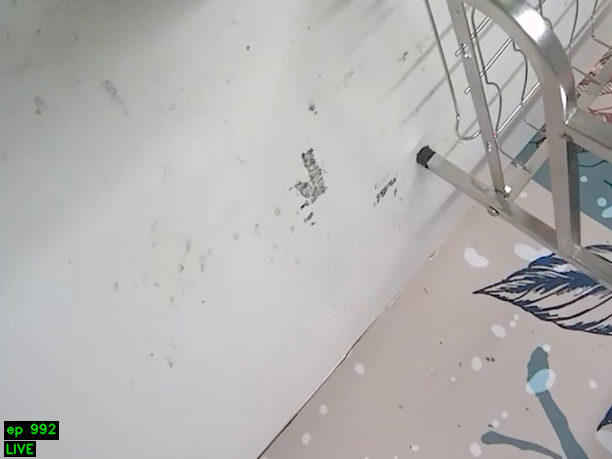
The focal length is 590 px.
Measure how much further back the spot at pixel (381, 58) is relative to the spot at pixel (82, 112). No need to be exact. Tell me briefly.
Depth difference is 0.11 m.
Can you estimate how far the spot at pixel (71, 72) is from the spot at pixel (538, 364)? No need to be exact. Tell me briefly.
About 0.48 m, straight-line.
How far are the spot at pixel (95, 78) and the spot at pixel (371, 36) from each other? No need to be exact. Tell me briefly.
They're about 0.18 m apart.
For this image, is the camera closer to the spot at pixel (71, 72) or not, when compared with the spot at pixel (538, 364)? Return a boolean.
true
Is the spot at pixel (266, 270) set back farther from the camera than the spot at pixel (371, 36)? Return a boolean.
true
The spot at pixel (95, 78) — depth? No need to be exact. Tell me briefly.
Close to 0.28 m.
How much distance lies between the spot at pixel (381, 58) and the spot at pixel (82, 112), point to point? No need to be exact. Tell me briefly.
That's roughly 0.20 m.
